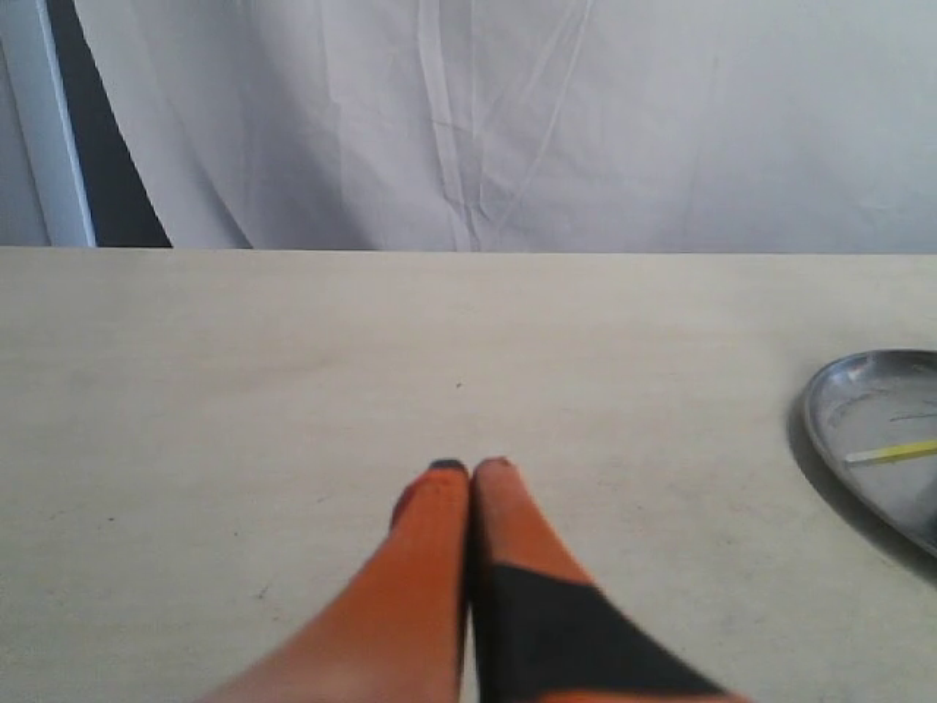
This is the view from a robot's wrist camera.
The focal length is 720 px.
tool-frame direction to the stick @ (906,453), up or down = Down
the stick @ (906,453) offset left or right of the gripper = Right 0.27 m
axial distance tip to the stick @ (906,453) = 0.29 m
